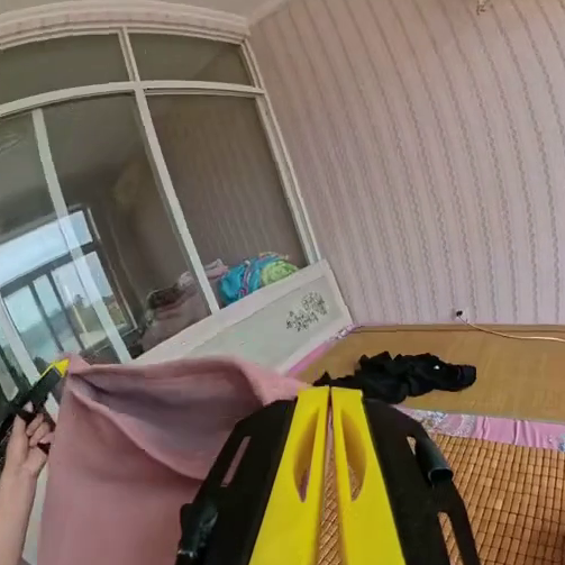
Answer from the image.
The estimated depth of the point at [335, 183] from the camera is 194.9 centimeters.
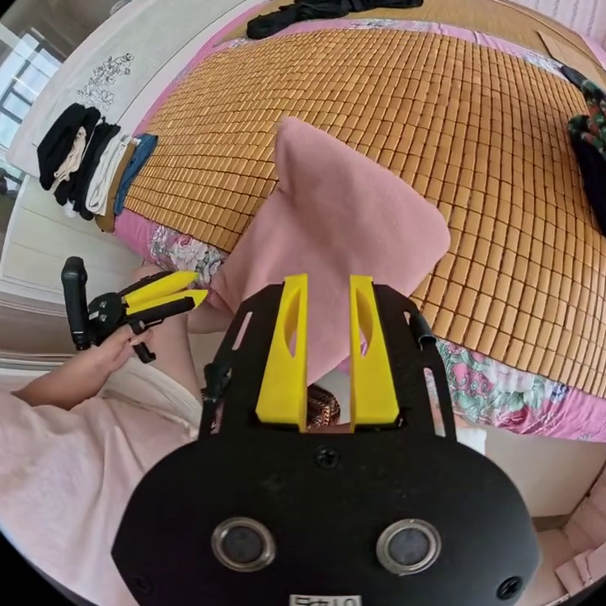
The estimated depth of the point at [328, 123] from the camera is 34.4 centimeters.
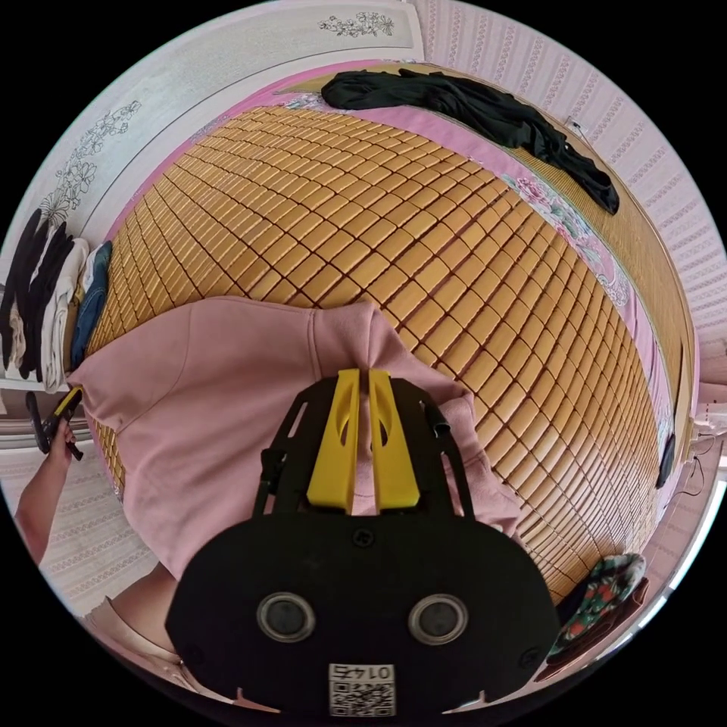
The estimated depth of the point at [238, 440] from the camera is 14.9 centimeters.
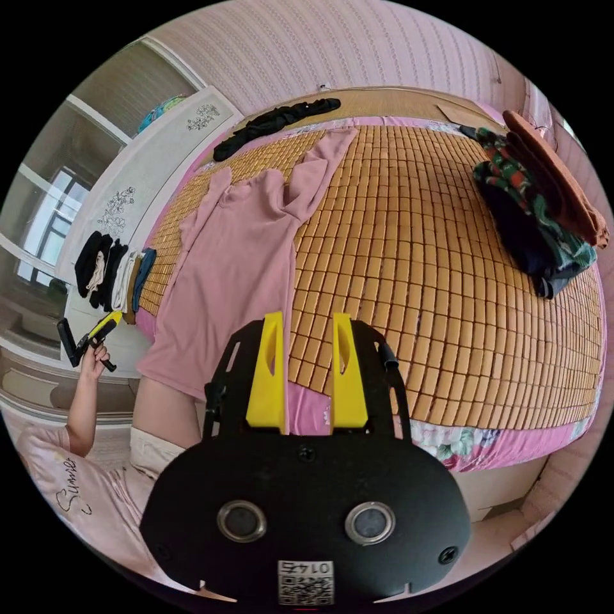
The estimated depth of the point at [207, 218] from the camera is 48.3 centimeters.
